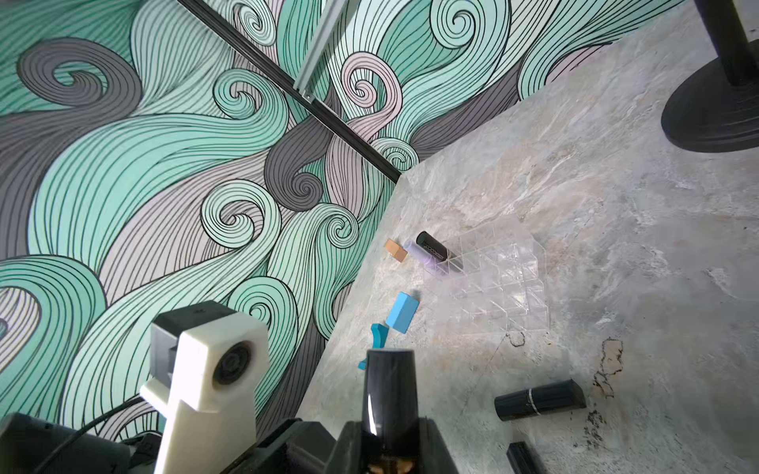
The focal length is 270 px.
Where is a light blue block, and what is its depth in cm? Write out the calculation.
Location: (404, 308)
Endpoints: (394, 329), (410, 296)
Apparent size = sqrt((410 - 394)^2 + (329 - 296)^2) = 37 px
True size: about 5.5 cm
Distance from the camera = focal length * true size / apparent size = 270 * 5.5 / 37 = 40.1 cm
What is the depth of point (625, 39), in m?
0.34
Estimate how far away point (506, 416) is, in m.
0.25
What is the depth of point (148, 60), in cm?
58.3
